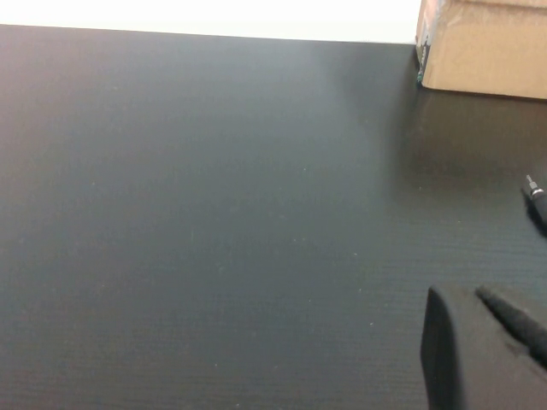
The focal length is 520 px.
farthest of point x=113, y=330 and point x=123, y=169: Point x=123, y=169.
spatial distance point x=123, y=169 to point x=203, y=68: 0.18m.
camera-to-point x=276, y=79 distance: 0.51m.
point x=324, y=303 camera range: 0.30m.
